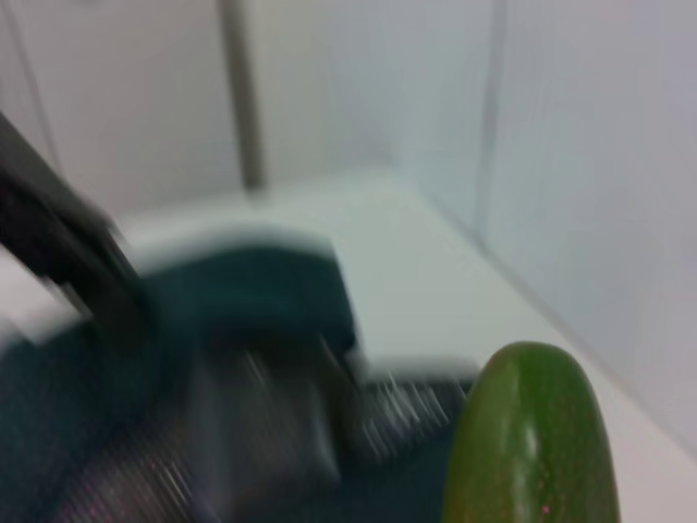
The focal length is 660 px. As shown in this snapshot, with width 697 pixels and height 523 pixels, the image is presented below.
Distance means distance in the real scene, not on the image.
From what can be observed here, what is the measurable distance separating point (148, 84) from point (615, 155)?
0.958 m

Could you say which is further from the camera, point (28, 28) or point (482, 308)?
point (28, 28)

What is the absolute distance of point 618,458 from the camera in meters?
0.484

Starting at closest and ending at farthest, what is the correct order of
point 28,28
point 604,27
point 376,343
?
point 604,27 < point 376,343 < point 28,28

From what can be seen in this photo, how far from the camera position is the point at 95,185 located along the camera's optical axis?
1.292m

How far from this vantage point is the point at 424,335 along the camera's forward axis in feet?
1.903

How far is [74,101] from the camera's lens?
3.909 ft

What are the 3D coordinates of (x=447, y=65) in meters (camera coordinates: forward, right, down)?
(0.570, 0.078, -0.170)

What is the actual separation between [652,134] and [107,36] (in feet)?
3.246

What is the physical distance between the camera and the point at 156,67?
1.165 meters

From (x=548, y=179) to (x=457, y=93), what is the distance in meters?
0.122

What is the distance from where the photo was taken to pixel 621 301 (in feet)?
1.559

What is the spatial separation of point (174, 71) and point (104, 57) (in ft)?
0.389

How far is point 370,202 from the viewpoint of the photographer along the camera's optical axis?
75.3 centimetres

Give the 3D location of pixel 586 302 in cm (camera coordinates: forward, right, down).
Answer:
(51.0, 17.7, 3.0)

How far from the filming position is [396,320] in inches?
23.49

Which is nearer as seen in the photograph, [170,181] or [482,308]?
[482,308]
